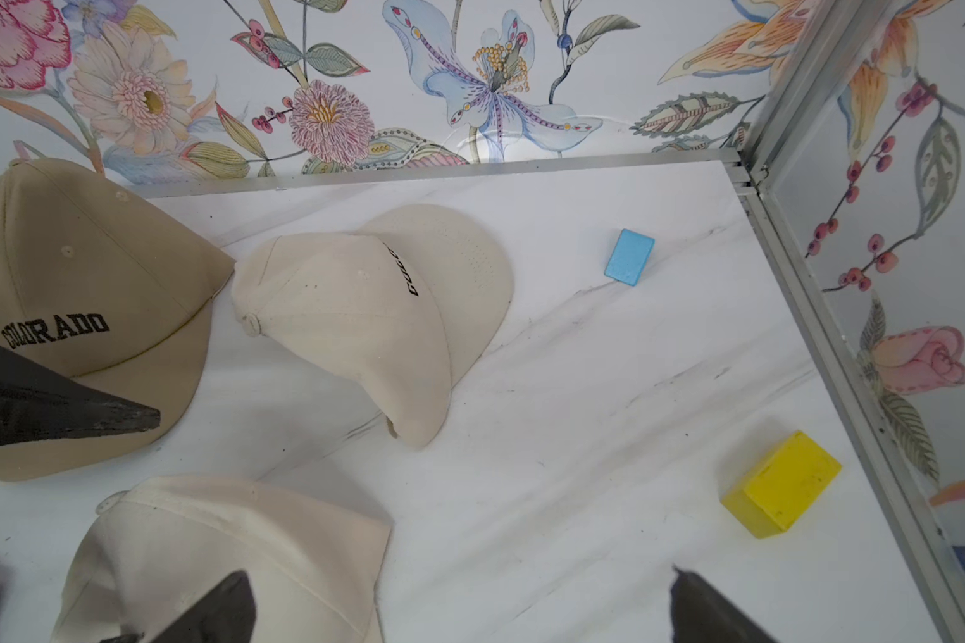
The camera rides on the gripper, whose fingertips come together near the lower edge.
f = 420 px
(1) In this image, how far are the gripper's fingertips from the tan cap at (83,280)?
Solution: I estimate 38.1 cm.
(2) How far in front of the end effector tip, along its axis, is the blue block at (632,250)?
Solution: Around 30.5 cm to go.
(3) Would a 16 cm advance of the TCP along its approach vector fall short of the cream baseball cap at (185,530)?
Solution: nope
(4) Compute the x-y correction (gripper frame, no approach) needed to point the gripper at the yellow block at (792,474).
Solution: The alignment correction needed for the yellow block at (792,474) in the gripper's frame is 20.4 cm to the right and 8.9 cm down.
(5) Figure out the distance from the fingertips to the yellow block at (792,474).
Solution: Estimated at 26.5 cm.
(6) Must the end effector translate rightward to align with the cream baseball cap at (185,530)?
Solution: nope
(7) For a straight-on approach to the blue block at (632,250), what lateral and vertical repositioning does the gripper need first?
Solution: I'd say 14.6 cm to the right and 0.1 cm up.
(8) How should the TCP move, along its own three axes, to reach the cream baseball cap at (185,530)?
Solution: Using the gripper's own axes, the move from the fingertips to the cream baseball cap at (185,530) is 13.0 cm to the left, 6.8 cm down and 8.0 cm forward.
